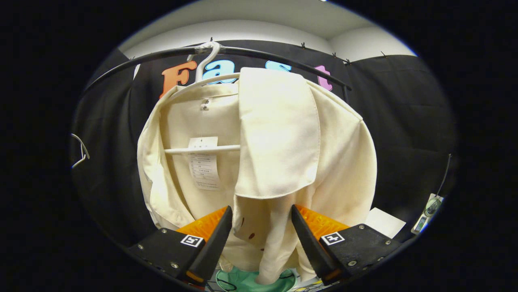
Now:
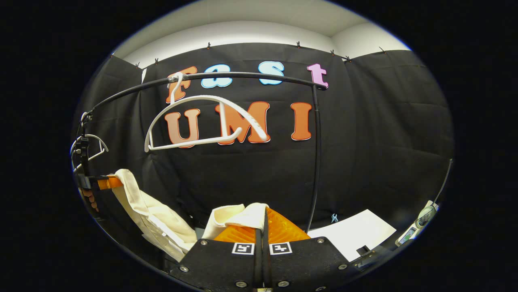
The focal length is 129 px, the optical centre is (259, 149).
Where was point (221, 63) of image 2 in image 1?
[225, 59]
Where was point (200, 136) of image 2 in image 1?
hidden
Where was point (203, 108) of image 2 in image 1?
hidden
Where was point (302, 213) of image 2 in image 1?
hidden
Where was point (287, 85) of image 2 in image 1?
hidden
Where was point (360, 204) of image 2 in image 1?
hidden
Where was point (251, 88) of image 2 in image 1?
hidden
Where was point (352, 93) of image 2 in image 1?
[354, 95]
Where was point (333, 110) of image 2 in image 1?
hidden
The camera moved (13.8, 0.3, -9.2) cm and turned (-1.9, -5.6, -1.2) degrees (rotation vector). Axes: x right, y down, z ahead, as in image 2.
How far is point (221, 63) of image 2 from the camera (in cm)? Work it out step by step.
Match in image 1: (225, 59)
Lens distortion: too large to triangulate
Depth ≈ 79.9 cm
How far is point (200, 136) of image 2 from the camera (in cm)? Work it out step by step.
Match in image 1: hidden, so can't triangulate
Depth ≈ 88.8 cm
